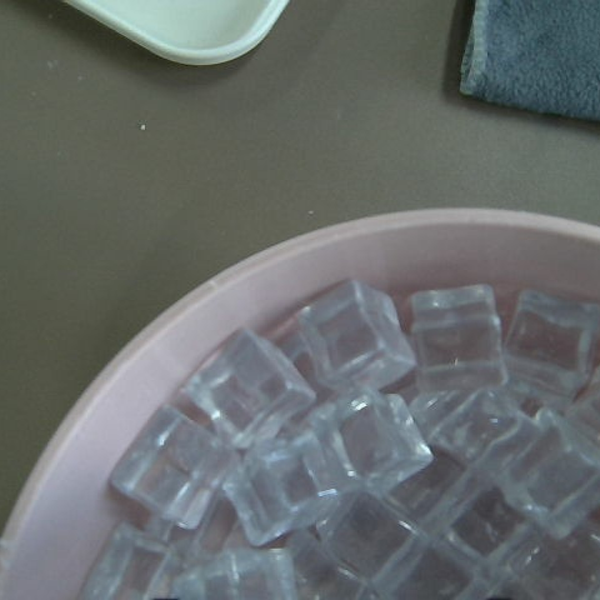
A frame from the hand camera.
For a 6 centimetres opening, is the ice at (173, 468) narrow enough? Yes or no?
yes

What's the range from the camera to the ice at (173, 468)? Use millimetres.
roughly 169 millimetres

